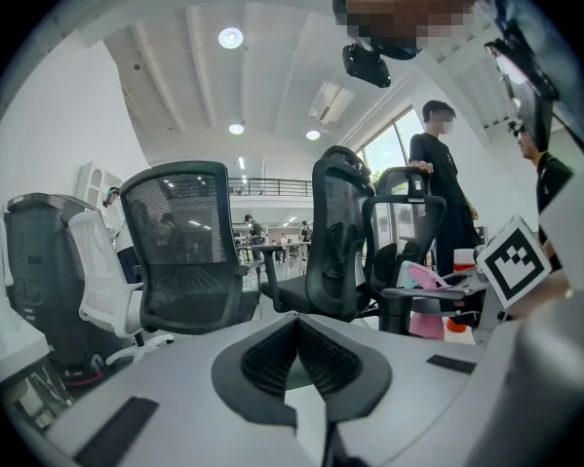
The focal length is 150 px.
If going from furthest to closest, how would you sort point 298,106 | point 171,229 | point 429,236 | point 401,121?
point 298,106, point 401,121, point 429,236, point 171,229

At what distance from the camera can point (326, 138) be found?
5462 mm

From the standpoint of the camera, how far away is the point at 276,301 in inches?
27.30

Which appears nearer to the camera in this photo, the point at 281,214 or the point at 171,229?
the point at 171,229

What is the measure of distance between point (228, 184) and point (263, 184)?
570.1 centimetres

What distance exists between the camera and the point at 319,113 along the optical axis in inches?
153.38

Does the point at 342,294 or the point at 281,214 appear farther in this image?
the point at 281,214

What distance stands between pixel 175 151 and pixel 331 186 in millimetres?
6798

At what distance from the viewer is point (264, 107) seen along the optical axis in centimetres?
420.5

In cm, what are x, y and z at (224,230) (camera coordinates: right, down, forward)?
(-21.8, -1.1, 45.2)

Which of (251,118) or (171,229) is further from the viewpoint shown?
(251,118)

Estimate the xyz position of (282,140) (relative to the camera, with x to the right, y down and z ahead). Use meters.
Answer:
(-0.391, -3.711, 5.353)

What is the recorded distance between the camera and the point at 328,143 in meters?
5.604

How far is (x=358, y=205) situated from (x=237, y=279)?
659 mm

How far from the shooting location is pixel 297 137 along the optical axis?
5424mm

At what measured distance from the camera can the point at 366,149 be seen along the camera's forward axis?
464.9 cm

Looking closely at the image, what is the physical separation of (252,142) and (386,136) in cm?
475.0

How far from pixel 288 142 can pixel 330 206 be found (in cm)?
601.1

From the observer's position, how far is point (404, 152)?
10.665 feet

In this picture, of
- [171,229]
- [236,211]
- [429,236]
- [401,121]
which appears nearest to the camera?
[171,229]

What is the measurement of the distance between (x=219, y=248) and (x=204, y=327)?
0.276 metres

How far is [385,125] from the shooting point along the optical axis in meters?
3.467

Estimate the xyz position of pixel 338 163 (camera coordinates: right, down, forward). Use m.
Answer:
(0.187, -0.284, 0.548)
